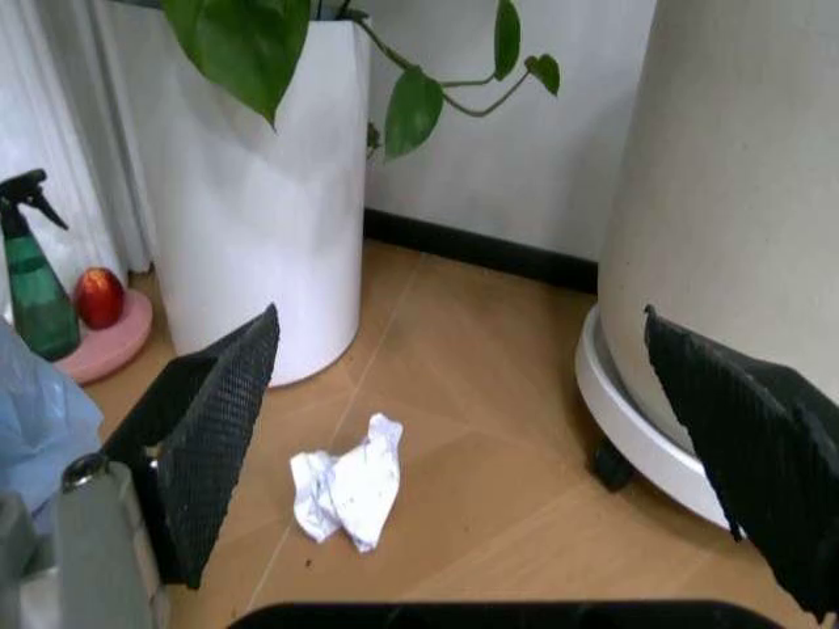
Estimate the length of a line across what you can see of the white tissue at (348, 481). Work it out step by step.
True size ≈ 12.4 cm
Opposite edges: (294, 479), (398, 484)
Size in the image = √((398 − 294)² + (484 − 479)²) = 104 px
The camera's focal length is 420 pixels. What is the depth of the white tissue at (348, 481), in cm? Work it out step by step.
Distance = focal length × true size / size in the image = 420 × 12.4 / 104 = 50.1 cm
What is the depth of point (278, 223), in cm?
58.5
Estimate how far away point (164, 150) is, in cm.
53.9
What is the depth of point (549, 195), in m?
0.950
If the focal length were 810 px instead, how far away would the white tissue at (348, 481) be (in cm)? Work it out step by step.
Distance = focal length × true size / size in the image = 810 × 12.4 / 104 = 96.6 cm
